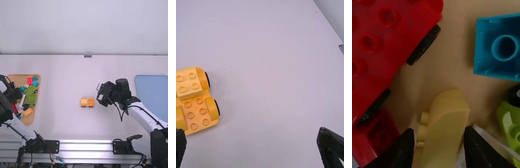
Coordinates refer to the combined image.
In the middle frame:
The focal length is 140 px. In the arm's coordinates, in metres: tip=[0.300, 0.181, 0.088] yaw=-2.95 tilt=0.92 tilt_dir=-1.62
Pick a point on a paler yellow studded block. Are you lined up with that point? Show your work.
Paler yellow studded block: at (187, 83)
Going straight down, the gripper lands at: (227, 143)
Offset right in the picture ~ -0.063 m
Offset up in the picture ~ 0.072 m
Picture right, in the arm's axes = (cos(yaw), sin(yaw)) = (cos(-2.95), sin(-2.95)) = (-0.982, -0.190)
Picture up, in the arm's axes = (-sin(yaw), cos(yaw)) = (0.190, -0.982)
Move = offset right * picture right + offset up * picture up = -0.063 * (-0.982, -0.190) + 0.072 * (0.190, -0.982) = (0.076, -0.059) m
Target = tip + move = (0.300, 0.181) + (0.076, -0.059) = (0.376, 0.122) m
Length of the move = sqrt(0.076**2 + (-0.059)**2) = 0.096 m
Lined up (within 0.02 m)? 0.096 >= 0.02, so no
